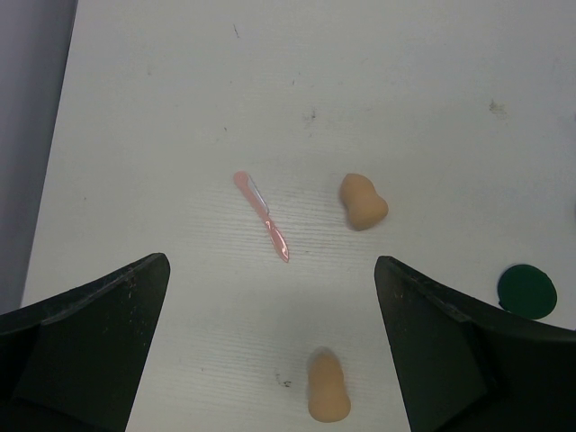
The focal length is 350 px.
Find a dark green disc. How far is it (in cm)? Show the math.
Position in the image: (526, 290)
Endpoints: (498, 282), (556, 301)
Size in pixels = √((556 − 498)² + (301 − 282)²) = 61 px
Real size ≈ 5.5 cm
Depth = focal length × real size / size in pixels = 350 × 5.5 / 61 = 31.6 cm
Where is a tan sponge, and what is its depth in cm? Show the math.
Position in the image: (363, 202)
Endpoints: (342, 180), (375, 225)
Size in pixels = √((375 − 342)² + (225 − 180)²) = 56 px
Real size ≈ 5.4 cm
Depth = focal length × real size / size in pixels = 350 × 5.4 / 56 = 33.8 cm
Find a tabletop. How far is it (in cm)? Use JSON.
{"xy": [405, 72], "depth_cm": 37.5}
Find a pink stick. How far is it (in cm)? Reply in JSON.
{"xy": [262, 216], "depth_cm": 36.2}
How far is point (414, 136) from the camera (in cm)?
36.5
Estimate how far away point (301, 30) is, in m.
0.388
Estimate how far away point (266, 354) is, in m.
0.344
